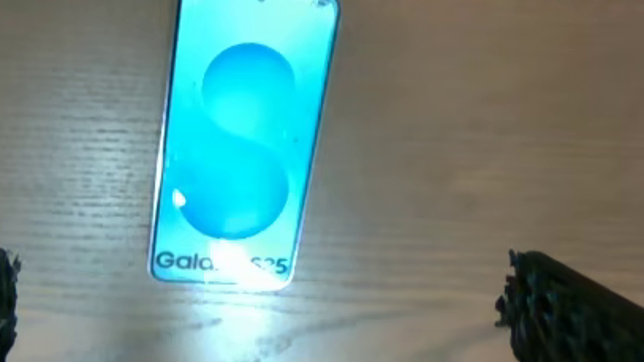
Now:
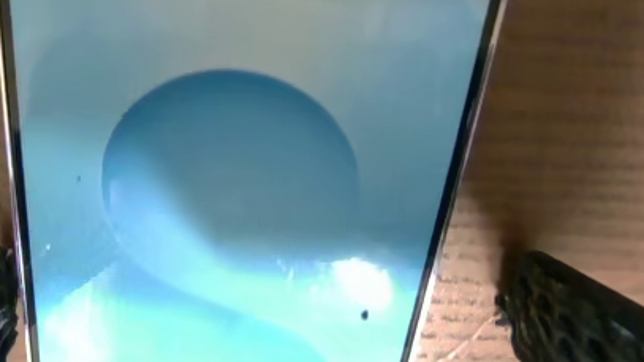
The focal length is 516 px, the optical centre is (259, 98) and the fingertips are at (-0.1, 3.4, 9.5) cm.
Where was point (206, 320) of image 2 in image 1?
[234, 142]
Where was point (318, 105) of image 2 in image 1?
[281, 55]
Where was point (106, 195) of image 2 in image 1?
[203, 89]
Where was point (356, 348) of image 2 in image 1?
[291, 154]
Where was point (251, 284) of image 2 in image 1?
[252, 127]
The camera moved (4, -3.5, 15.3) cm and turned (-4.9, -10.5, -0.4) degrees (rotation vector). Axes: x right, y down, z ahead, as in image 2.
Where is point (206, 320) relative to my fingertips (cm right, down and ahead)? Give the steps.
Same point in image 1: (234, 142)
Lens distortion: small
With the camera's turn undone = (234, 142) rotated by (4.9, 10.5, 0.4) degrees = (329, 98)
Parallax in y = 98 - 320 = -222 px
Pixels from centre = 98 - 98 = 0 px
Depth = (focal length * move down - pixels from centre * move ahead) / parallax = (516 * (-3.5) - 0 * 15.3) / (-222) = (-1806 - 0) / (-222) = -1806 / (-222) = 8.1 cm
Right of the camera = (x - centre x) * depth / focal length = (206 - 259) * 8.1 / 516 = -0.8 cm
Down from the camera = (y - centre y) * depth / focal length = (320 - 98) * 8.1 / 516 = 3.5 cm
From the fingertips = (right, down, depth) - fingertips = (-0.8, 3.5, 8.1) - (-0.1, 3.4, 9.5) = (-0.7, 0.1, -1.4) cm
Is that point where the fingertips would close? yes
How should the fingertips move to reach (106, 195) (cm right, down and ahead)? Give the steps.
Same point in image 1: (203, 89)
Lens distortion: small
With the camera's turn undone = (203, 89) rotated by (4.9, 10.5, 0.4) degrees = (298, 45)
Parallax in x = 298 - 106 = 192 px
Pixels from centre = 298 - 259 = 39 px
Depth = (focal length * move right - pixels from centre * move ahead) / parallax = (516 * 4 - 39 * 15.3) / 192 = (2064 - 596.7) / 192 = 1467.3 / 192 = 7.6 cm
Right of the camera = (x - centre x) * depth / focal length = (106 - 259) * 7.6 / 516 = -2.3 cm
Down from the camera = (y - centre y) * depth / focal length = (195 - 98) * 7.6 / 516 = 1.4 cm
From the fingertips = (right, down, depth) - fingertips = (-2.3, 1.4, 7.6) - (-0.1, 3.4, 9.5) = (-2.2, -2.0, -1.9) cm
Is that point where the fingertips would close? no
